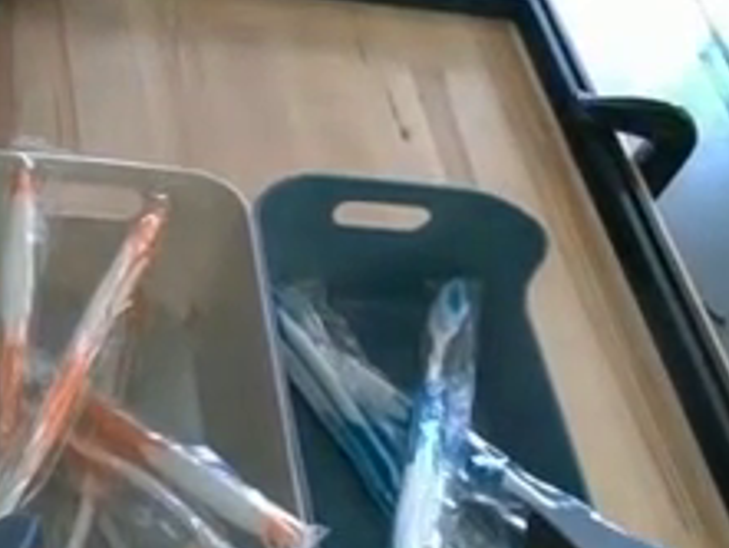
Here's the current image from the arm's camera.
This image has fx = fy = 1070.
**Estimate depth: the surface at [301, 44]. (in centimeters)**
66.2 centimeters

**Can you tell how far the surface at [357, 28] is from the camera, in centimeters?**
69.0 centimeters

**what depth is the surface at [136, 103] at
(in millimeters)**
578 millimeters

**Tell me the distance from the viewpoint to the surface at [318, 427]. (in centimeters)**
48.1 centimeters

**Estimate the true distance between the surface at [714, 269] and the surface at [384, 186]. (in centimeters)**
170.4 centimeters

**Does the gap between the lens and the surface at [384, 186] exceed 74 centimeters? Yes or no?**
no

